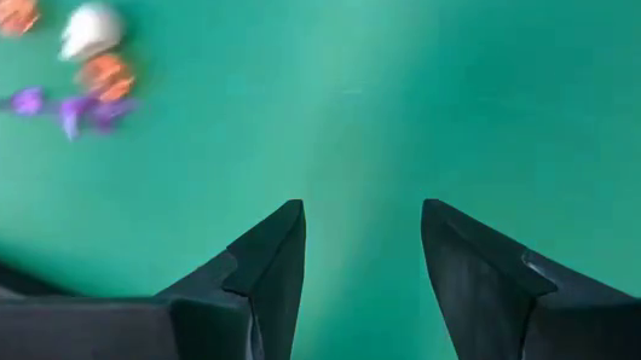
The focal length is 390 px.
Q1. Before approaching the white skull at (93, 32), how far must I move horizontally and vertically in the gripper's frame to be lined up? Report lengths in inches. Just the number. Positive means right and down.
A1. (-4, -2)

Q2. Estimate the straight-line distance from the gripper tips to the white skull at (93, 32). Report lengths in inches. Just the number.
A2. 6

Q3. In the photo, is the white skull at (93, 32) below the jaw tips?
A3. no

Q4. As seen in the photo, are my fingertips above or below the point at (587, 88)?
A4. below

